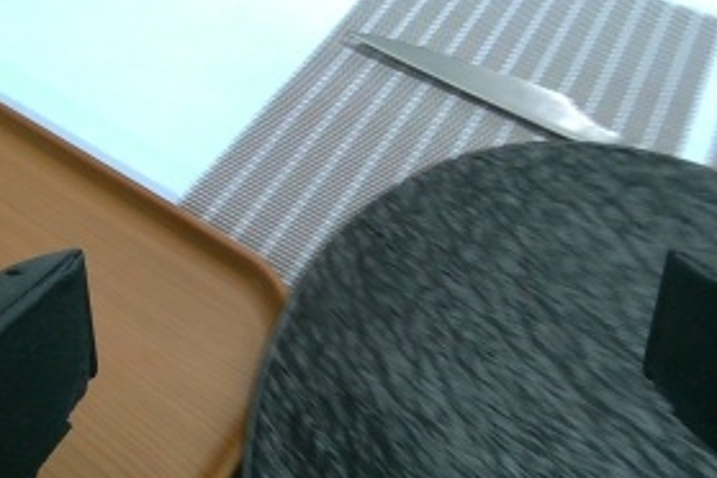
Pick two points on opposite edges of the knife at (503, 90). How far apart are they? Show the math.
Actual size: about 11.2 cm
Endpoints: (372, 33), (617, 139)
Size in pixels = sqrt((617 - 372)^2 + (139 - 33)^2) = 267 px
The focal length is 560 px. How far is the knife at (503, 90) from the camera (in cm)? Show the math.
Distance = focal length * actual size / size in pixels = 560 * 11.2 / 267 = 23.5 cm
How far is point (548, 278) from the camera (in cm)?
17.6
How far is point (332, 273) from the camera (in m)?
0.17
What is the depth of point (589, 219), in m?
0.18
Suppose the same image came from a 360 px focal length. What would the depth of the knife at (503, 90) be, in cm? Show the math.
Distance = focal length * actual size / size in pixels = 360 * 11.2 / 267 = 15.1 cm
